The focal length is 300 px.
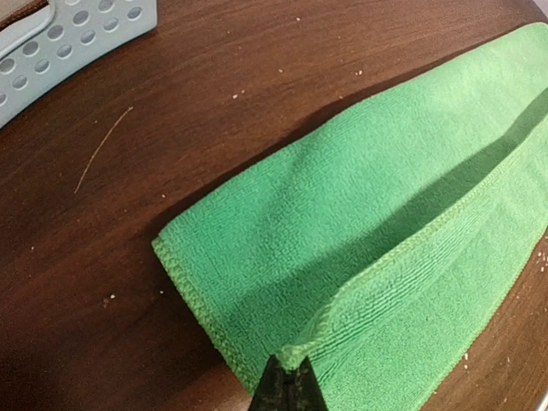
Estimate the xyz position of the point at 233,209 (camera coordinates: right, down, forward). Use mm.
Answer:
(-19, 2, 143)

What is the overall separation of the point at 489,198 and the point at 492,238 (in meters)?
0.028

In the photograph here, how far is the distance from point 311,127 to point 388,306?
105 millimetres

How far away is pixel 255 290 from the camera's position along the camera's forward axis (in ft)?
0.438

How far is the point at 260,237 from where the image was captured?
0.141 meters

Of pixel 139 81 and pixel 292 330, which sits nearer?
pixel 292 330

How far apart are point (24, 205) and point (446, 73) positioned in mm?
298

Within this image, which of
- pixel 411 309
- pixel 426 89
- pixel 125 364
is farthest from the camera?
pixel 426 89

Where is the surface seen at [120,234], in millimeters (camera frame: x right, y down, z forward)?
(-74, 14, 133)

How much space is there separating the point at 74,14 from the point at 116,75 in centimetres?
4.8

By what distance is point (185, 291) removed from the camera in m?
0.128

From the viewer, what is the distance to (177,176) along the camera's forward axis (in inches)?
5.71

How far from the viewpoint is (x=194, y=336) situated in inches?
5.06

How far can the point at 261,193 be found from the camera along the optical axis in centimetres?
14.8

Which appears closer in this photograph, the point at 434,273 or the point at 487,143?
the point at 434,273

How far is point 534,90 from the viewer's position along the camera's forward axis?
0.236 metres

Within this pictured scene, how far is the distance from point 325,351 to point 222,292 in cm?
5.5

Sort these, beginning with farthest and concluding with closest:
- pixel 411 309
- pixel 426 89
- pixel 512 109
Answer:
pixel 512 109 → pixel 426 89 → pixel 411 309

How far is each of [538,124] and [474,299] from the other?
0.692 feet

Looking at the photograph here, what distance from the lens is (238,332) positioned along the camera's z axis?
0.125 meters

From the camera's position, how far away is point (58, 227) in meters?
0.127

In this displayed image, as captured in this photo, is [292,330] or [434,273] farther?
[434,273]

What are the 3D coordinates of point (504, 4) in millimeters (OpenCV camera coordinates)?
(336, -301, 293)
